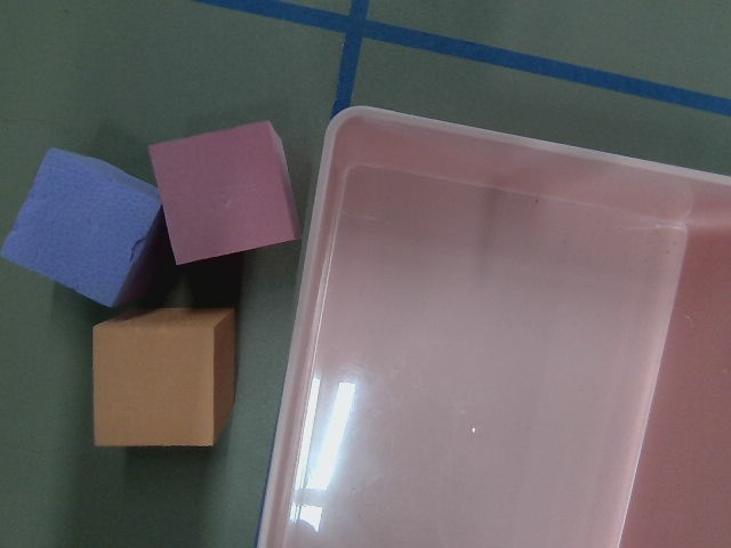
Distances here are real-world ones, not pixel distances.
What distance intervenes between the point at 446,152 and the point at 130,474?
0.867 ft

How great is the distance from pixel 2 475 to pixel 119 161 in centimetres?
20.1

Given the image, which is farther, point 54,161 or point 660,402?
point 660,402

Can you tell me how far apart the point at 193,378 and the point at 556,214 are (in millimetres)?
228

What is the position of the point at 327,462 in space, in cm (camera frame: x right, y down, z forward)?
(-2.4, 11.8, 32.6)

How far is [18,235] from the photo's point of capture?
0.250m

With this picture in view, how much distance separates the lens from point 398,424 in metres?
0.326

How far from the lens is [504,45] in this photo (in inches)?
12.30

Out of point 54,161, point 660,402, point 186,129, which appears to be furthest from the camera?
point 660,402

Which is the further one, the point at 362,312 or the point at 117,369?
the point at 362,312

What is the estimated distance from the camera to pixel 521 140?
21.8cm

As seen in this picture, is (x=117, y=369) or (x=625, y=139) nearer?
(x=117, y=369)

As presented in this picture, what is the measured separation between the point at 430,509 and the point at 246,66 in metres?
0.291

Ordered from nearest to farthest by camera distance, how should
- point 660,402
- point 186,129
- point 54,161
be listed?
point 54,161 → point 186,129 → point 660,402

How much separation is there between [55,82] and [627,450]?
412 mm

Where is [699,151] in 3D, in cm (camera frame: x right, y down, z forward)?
(20.7, -7.5, 32.6)

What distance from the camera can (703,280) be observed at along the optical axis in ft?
1.029

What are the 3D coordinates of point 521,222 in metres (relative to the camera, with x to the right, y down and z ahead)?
(0.095, -0.030, 0.321)

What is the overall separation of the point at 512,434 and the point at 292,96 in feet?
0.808

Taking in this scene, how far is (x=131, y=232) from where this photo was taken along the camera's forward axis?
0.253m

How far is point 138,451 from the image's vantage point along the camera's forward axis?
1.046 ft

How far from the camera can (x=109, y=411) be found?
0.847 feet

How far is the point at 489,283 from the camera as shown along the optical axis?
323mm
